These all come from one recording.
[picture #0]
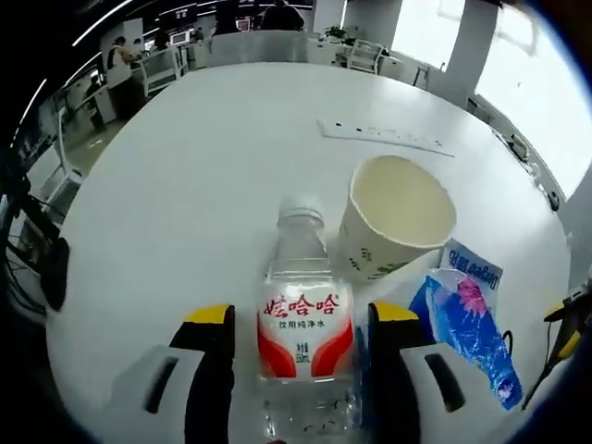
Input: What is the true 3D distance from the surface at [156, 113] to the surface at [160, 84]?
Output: 91.0 inches
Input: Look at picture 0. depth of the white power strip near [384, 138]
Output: 11.0 inches
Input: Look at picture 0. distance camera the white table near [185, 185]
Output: 7.4 inches
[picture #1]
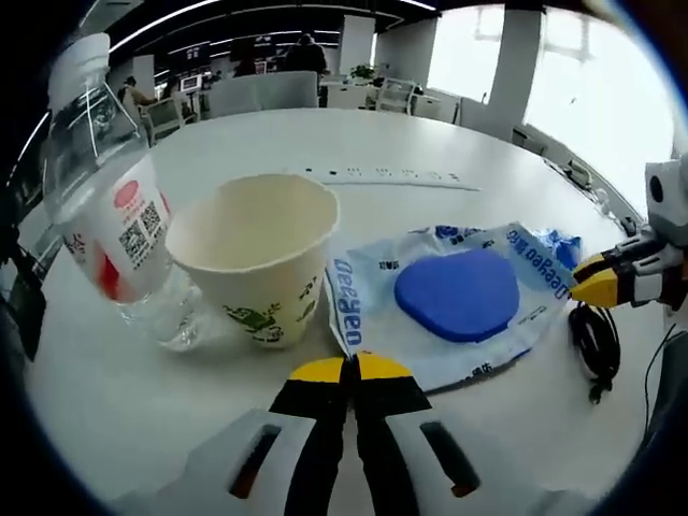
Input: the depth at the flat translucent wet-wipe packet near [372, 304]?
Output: 5.6 inches
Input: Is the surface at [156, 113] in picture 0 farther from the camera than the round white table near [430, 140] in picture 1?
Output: No
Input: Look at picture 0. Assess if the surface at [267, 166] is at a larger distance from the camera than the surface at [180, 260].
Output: Yes
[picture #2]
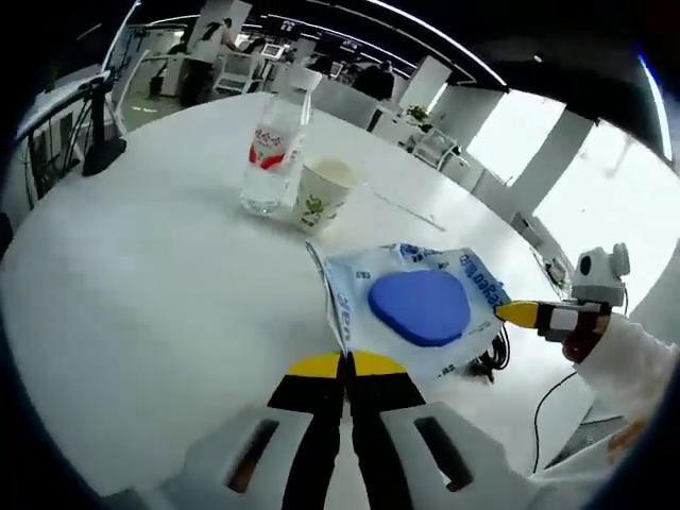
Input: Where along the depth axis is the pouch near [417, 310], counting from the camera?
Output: 6.2 inches
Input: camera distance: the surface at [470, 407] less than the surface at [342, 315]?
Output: No
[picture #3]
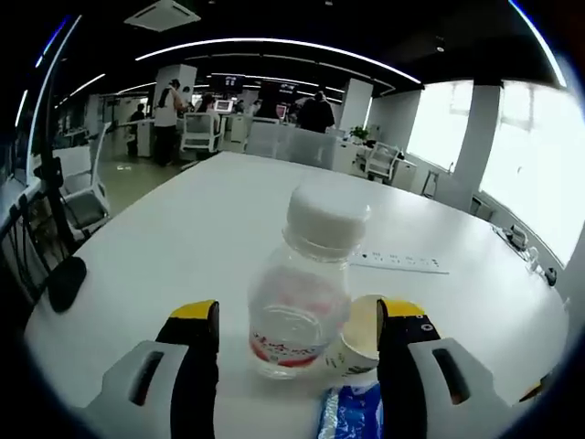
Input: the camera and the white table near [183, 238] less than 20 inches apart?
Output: Yes
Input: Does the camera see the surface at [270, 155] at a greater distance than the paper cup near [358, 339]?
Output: Yes
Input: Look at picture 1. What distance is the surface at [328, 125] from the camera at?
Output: 18.8 inches
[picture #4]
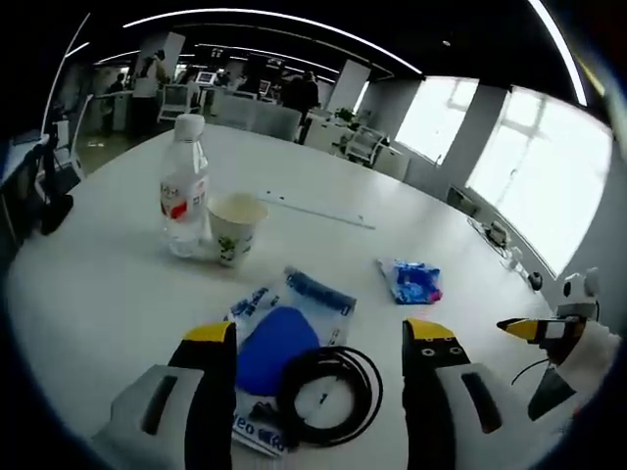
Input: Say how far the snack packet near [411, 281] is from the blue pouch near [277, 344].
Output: 10.7 inches
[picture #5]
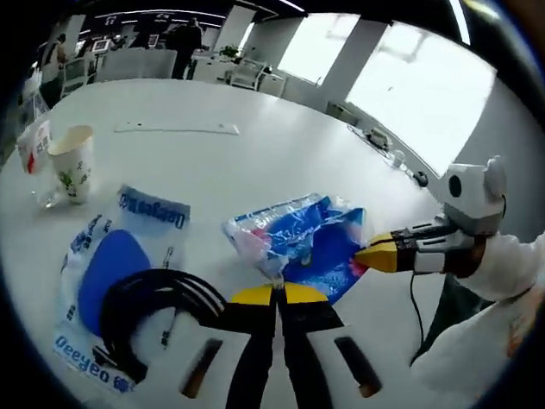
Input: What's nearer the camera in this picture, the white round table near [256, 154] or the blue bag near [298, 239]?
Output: The blue bag
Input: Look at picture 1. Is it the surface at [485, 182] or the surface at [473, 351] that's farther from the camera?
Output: The surface at [485, 182]
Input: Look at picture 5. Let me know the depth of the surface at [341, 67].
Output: 85.4 inches
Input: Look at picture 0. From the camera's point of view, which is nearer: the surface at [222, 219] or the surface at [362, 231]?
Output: The surface at [362, 231]
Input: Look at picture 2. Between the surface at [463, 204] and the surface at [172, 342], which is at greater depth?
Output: The surface at [463, 204]
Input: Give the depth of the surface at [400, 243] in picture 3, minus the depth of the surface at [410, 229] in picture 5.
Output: 9.6 inches
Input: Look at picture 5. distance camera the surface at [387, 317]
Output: 7.3 inches
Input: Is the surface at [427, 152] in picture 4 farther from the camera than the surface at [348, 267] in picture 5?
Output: Yes
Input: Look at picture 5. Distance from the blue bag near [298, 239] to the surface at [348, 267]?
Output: 2.6 inches
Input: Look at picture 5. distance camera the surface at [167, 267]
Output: 5.7 inches
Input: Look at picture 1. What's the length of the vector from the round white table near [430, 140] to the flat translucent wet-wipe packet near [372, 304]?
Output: 19.5 inches
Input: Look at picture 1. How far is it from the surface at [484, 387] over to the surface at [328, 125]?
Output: 22.0 inches
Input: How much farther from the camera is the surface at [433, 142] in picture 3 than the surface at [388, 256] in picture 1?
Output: 103.9 inches
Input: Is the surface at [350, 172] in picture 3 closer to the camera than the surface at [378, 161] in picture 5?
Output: No
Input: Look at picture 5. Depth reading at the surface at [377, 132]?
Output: 47.5 inches
